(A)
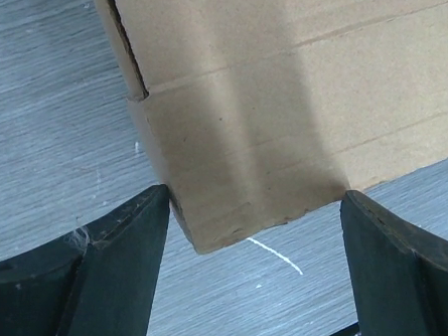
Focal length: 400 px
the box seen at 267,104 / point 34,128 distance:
13 cm
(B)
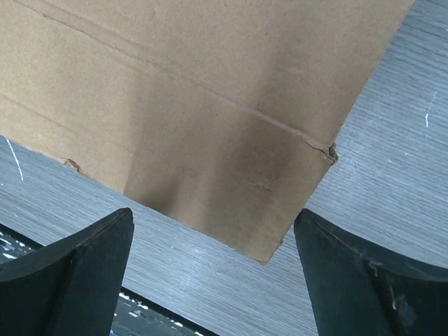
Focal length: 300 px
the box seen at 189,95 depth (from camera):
12 cm
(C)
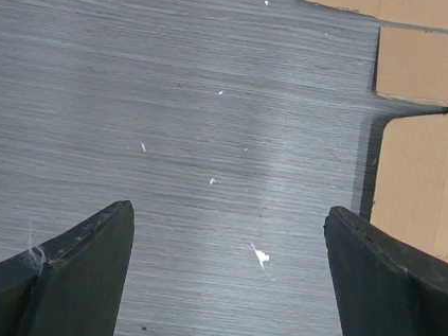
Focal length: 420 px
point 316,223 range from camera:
32 cm
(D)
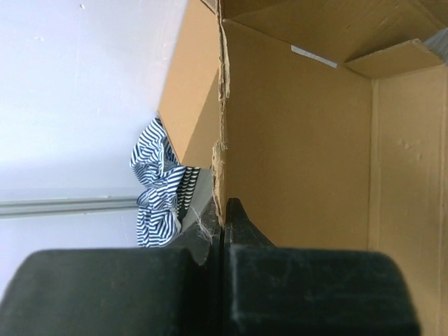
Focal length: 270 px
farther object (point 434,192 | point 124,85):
point 124,85
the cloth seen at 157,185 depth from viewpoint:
60 cm
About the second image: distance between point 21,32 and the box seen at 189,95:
8 cm
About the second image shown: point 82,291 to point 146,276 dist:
19 cm
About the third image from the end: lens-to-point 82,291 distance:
9 cm
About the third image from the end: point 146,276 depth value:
27 cm
